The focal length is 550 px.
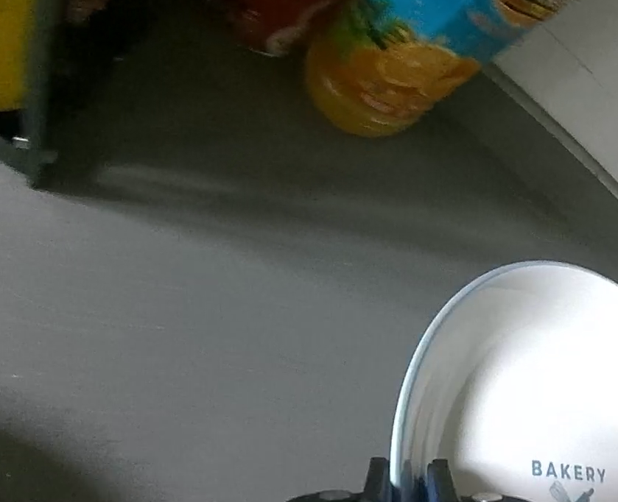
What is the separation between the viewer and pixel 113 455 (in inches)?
8.29

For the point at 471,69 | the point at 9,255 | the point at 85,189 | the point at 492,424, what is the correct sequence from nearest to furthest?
the point at 492,424 < the point at 9,255 < the point at 85,189 < the point at 471,69

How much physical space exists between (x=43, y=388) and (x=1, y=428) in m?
0.026

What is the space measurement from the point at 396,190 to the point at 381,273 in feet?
0.188

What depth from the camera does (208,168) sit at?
27.9cm

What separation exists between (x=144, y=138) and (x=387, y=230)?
0.146 m

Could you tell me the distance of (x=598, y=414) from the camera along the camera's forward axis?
0.607ft

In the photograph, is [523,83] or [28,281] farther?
[523,83]

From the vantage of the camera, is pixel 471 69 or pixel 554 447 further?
pixel 471 69

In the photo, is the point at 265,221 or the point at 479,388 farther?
the point at 265,221

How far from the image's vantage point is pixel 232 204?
0.277m

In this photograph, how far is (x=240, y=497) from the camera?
0.227 meters

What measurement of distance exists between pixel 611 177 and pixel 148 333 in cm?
34.4

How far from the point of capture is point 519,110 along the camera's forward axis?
0.350m

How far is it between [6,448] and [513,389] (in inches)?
7.92

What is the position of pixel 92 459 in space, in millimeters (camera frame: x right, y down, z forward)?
(-94, 82, 206)

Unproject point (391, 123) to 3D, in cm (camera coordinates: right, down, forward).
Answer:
(4.6, -7.6, 31.7)

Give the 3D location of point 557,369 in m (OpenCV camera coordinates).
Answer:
(0.092, 0.043, 0.187)

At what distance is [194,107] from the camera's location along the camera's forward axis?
0.288 m

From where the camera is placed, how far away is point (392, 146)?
34.3cm

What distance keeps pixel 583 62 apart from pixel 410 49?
5.48 inches

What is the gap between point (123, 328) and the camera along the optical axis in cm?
23.3

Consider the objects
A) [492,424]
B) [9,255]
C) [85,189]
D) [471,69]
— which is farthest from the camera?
[471,69]
